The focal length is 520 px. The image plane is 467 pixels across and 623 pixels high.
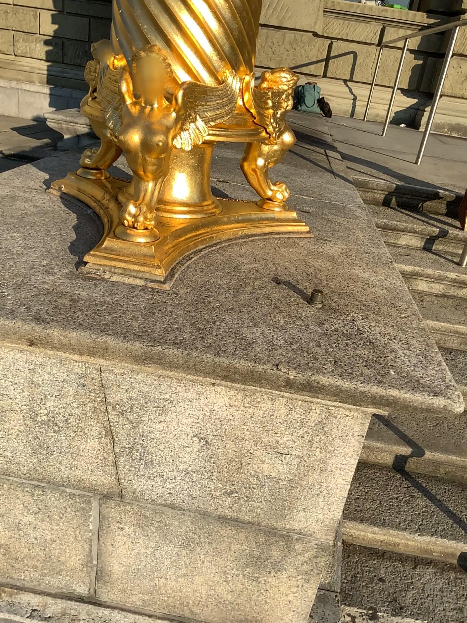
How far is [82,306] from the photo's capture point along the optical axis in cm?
107

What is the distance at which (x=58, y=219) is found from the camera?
58.9 inches

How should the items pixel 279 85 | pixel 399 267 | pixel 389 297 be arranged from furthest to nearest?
pixel 399 267 > pixel 279 85 > pixel 389 297

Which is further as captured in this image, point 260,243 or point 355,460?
point 260,243

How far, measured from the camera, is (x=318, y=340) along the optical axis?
1.08m

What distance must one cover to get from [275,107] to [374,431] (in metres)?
1.29

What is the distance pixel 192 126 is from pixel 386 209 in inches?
81.2

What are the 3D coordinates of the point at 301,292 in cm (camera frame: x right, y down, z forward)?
(17, -3, 128)

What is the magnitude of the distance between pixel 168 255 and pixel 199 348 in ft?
1.17

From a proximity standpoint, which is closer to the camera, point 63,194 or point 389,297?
point 389,297

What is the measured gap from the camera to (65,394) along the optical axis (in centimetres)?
121

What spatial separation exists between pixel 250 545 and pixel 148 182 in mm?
954

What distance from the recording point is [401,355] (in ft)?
3.51

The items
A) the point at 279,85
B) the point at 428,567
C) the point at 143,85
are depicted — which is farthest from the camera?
the point at 428,567

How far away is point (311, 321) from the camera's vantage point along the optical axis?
115 cm

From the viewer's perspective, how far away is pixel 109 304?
3.60 feet

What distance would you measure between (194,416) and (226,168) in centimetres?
152

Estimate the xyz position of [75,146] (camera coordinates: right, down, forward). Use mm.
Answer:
(-717, -724, 2359)

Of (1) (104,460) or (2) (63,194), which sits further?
(2) (63,194)

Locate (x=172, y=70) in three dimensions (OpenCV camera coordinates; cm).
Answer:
(-14, -54, 120)

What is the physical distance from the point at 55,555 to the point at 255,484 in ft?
2.08

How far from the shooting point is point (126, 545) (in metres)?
1.39

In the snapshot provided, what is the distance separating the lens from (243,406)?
3.83 feet
